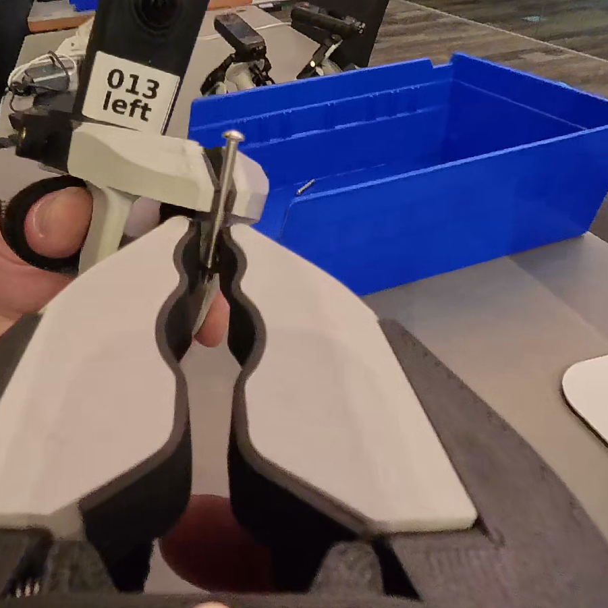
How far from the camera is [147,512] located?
0.233 ft

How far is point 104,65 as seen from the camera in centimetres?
22.2

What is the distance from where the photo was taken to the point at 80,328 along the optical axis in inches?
3.44

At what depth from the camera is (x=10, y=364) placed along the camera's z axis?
0.08 metres

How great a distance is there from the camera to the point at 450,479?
0.247 ft

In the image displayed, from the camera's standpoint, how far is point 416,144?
0.59m

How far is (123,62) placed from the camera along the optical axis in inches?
8.79

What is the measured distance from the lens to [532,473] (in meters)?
0.08

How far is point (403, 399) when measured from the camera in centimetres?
8.5
